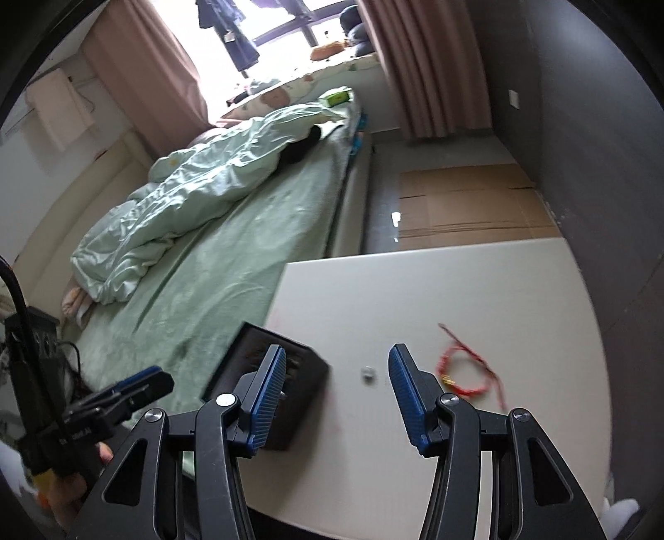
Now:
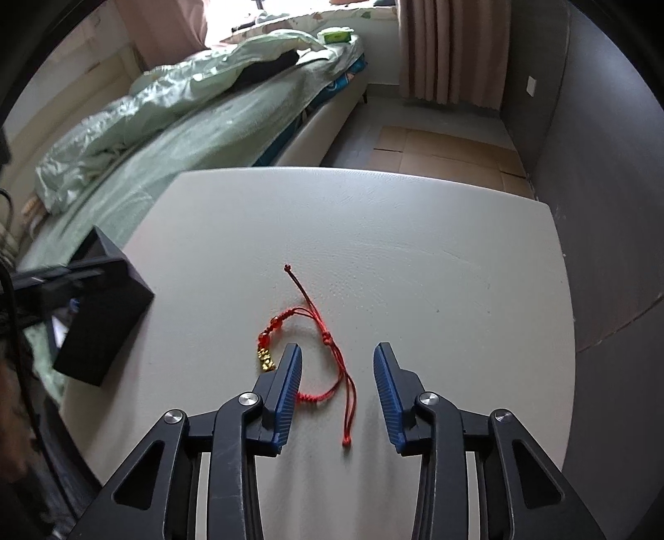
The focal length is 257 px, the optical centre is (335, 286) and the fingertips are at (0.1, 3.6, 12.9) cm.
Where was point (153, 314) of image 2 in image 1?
[334, 381]
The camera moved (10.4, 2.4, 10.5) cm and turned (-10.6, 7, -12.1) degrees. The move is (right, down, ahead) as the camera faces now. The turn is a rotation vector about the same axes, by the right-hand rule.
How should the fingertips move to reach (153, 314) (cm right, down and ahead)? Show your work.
Same point in image 1: (334, 381)
Lens distortion: too large to triangulate
Depth: about 17.4 cm
Right of the camera: about -15.2 cm
Down from the camera: about 2.3 cm
From the fingertips = (right, down, depth) - fingertips = (-15.2, 2.3, 17.4) - (0.1, 3.6, 12.9) = (-15.3, -1.3, 4.5) cm
Between the fingers? no
